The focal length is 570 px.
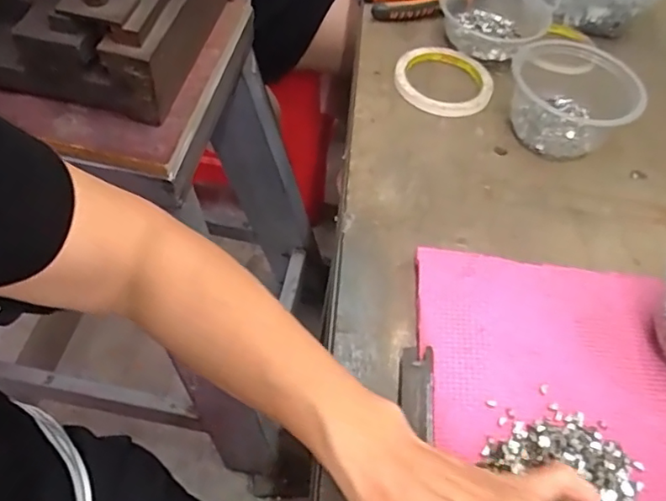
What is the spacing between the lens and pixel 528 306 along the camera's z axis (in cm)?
41.2

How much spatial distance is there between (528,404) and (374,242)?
0.163m

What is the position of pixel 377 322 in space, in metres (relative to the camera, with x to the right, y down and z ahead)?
(0.032, 0.051, 0.403)

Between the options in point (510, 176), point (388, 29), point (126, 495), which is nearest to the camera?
point (126, 495)

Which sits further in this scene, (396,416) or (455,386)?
(455,386)

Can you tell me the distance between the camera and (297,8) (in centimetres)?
92.9

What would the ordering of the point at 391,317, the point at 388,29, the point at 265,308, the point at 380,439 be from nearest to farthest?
the point at 380,439 < the point at 265,308 < the point at 391,317 < the point at 388,29

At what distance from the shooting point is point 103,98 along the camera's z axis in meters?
0.534

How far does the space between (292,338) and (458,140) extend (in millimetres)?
287

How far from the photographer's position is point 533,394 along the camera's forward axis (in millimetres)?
373

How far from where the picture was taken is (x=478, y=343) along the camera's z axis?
1.287 feet

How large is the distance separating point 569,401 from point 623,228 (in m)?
0.185

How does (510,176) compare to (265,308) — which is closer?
(265,308)

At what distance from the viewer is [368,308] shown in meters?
0.410

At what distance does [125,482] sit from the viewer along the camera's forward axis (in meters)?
0.467

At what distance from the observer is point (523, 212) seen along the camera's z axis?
1.566 feet

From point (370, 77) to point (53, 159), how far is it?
0.353m

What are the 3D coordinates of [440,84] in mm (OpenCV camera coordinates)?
(107, -166, 566)

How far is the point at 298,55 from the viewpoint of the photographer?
971 millimetres

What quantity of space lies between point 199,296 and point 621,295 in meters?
0.313

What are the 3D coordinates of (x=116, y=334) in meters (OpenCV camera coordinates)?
(-0.441, 0.171, 1.149)

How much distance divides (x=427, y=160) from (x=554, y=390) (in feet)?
0.730
